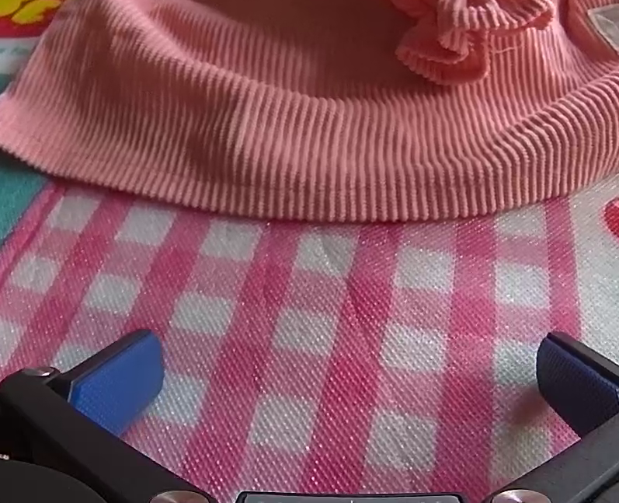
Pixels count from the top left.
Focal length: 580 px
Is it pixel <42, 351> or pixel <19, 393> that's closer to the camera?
pixel <19, 393>

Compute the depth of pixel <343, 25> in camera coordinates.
about 0.245 metres

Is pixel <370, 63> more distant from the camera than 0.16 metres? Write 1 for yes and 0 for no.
1

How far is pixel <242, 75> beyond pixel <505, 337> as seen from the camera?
about 0.061 metres

